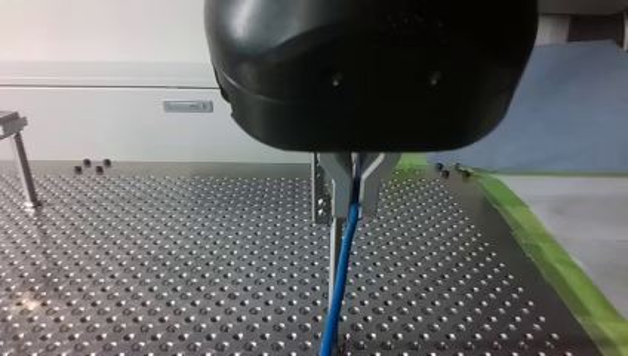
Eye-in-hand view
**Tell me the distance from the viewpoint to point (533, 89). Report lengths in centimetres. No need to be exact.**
95

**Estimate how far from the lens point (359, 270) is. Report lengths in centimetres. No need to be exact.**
42

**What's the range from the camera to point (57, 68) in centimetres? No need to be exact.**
118

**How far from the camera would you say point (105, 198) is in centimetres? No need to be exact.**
56

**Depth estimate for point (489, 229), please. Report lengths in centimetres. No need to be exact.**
51

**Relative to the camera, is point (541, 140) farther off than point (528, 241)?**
yep

